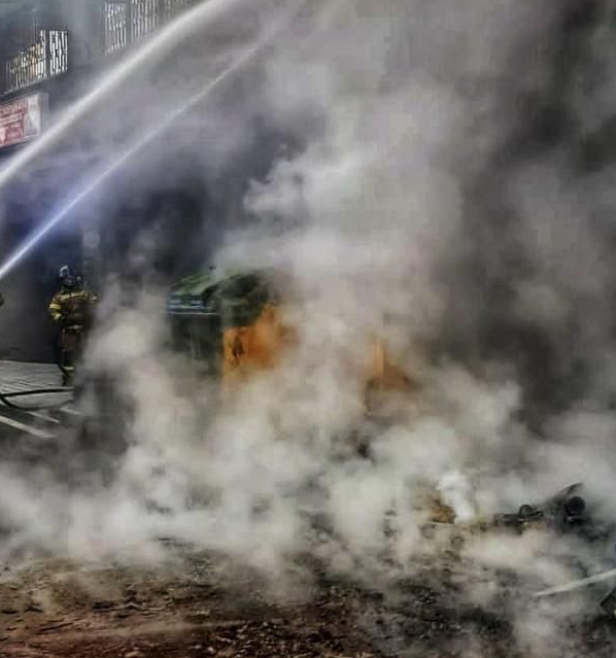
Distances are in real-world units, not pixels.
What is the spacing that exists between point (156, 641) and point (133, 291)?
14.3 ft

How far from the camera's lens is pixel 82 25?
12529 millimetres

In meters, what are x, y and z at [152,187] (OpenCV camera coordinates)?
(-1.50, -1.36, 9.02)

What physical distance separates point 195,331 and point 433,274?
1.56m

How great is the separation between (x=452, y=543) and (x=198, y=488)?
4.96ft

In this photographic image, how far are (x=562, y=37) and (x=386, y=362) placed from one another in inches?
88.1

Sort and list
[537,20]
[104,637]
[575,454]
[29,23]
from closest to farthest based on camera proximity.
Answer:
[104,637]
[575,454]
[537,20]
[29,23]

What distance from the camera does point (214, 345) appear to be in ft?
19.1

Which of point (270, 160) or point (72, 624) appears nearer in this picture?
point (72, 624)

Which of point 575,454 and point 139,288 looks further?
point 139,288

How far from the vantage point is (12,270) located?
14.0m

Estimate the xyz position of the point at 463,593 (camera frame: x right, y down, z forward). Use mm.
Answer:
(547, 932, 3327)

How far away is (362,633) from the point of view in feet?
9.94

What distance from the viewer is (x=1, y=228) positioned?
1416cm

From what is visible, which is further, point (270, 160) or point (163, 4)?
point (163, 4)

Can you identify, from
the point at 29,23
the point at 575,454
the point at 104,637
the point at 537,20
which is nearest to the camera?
the point at 104,637

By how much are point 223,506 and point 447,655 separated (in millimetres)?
1900

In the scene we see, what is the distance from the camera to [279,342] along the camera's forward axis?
5311 millimetres

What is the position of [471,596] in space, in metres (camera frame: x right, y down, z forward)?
(0.57, 0.93, 3.29)

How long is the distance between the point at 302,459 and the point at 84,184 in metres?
7.67

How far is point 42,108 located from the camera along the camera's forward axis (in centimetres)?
1320

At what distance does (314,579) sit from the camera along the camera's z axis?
3.57 meters

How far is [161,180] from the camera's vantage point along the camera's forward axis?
8.93 m
